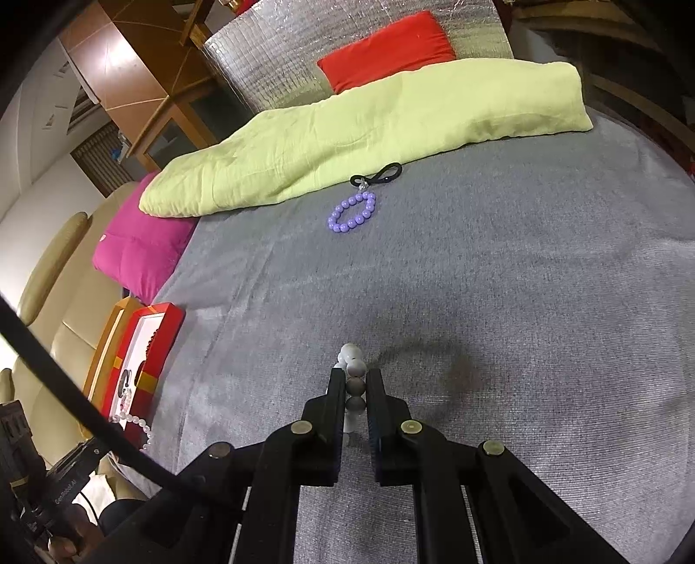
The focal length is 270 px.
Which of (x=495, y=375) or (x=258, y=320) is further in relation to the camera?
(x=258, y=320)

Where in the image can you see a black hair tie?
(376, 176)

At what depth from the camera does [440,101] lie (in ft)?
0.88

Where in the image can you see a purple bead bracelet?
(353,213)

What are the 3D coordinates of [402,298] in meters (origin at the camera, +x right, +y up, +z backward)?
(0.037, 0.006, -0.195)

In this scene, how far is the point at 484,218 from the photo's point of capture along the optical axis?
203mm

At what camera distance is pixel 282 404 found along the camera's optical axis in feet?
0.62

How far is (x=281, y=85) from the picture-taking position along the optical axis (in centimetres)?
70.6

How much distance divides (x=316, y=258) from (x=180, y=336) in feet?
0.79

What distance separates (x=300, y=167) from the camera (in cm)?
36.4

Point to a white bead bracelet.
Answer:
[353,367]

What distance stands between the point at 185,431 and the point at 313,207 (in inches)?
12.70

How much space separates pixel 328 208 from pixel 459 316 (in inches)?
9.16

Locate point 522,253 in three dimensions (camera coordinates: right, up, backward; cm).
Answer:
(12.7, 3.9, -16.8)

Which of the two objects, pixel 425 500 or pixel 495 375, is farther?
pixel 495 375

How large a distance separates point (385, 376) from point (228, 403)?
0.490 ft

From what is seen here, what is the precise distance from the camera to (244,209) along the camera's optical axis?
480 millimetres

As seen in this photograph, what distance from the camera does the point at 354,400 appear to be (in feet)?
0.40

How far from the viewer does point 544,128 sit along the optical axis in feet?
0.73

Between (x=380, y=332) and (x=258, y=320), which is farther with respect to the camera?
(x=258, y=320)
